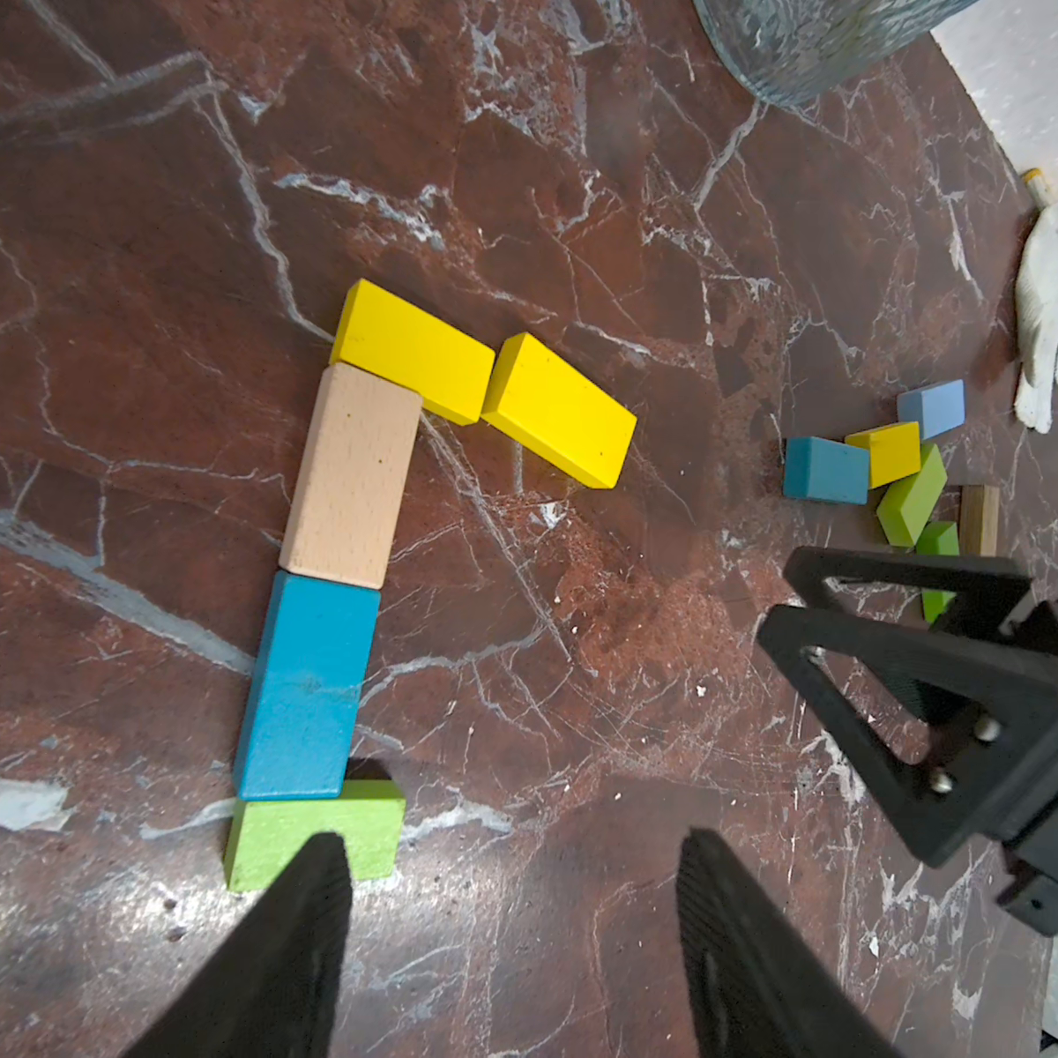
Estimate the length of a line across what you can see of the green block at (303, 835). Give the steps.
Physical size ≈ 5.1 cm
Edges: (227, 842), (402, 826)
Size in the image = √((402 - 227)² + (842 - 826)²) = 176 px
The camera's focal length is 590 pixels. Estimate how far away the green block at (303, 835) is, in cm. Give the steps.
Depth = focal length · physical size / size in the image = 590 · 5.1 / 176 = 17.1 cm
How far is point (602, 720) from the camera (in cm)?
25.7
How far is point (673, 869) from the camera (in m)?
0.286
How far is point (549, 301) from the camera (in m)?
0.233
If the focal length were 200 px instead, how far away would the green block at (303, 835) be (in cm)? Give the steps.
Depth = focal length · physical size / size in the image = 200 · 5.1 / 176 = 5.8 cm
